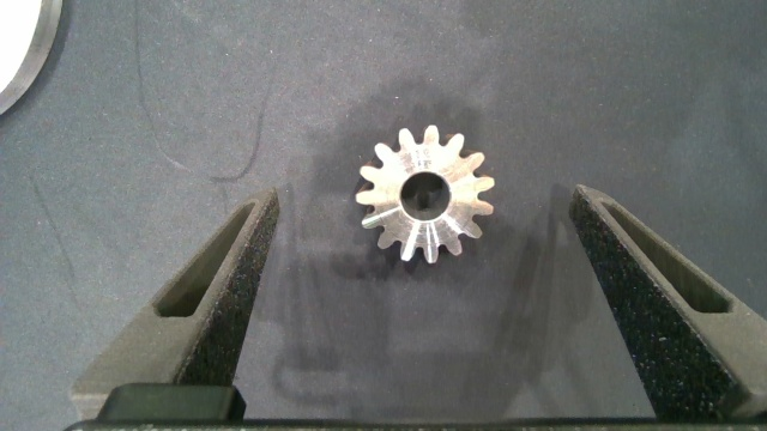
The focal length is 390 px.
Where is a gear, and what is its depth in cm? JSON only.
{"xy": [424, 201], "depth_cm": 13.9}
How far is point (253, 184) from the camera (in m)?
0.144
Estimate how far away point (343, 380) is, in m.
0.159
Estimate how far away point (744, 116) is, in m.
0.133
